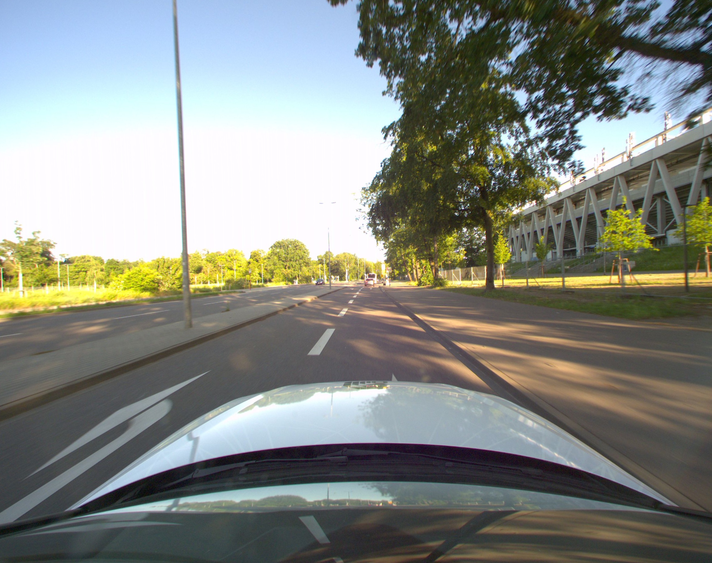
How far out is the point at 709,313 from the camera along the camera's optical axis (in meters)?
6.75

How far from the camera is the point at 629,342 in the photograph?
494cm

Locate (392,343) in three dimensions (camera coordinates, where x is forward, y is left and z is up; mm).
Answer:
(6405, -876, -1435)

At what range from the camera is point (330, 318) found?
34.9 ft

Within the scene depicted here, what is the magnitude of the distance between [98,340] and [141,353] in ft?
8.19

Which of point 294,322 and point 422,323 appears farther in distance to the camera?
point 294,322

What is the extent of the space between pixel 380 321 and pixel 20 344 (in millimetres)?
9642

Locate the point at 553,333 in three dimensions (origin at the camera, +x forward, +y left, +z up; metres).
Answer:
(6.02, -4.46, -1.14)

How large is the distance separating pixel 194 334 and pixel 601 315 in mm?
11152

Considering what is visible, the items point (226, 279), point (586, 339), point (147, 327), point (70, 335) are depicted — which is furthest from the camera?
point (226, 279)

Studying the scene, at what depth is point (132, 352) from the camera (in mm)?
5454

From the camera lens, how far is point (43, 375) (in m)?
4.21

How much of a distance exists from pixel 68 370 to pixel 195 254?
40095mm

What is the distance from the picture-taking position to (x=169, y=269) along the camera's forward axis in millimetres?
34335

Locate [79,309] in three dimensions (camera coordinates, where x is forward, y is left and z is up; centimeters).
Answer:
(1408, 1394, -138)

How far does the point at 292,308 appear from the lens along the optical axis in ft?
47.5

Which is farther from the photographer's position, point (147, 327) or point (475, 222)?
point (475, 222)

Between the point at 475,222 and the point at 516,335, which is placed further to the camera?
the point at 475,222

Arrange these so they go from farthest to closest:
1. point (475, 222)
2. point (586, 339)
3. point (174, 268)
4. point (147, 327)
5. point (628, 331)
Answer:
point (174, 268), point (475, 222), point (147, 327), point (628, 331), point (586, 339)

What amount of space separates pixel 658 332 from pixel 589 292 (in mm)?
9415

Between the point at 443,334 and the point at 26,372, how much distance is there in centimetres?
771

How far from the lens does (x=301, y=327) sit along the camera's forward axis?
870 cm

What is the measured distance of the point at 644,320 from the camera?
21.2 feet
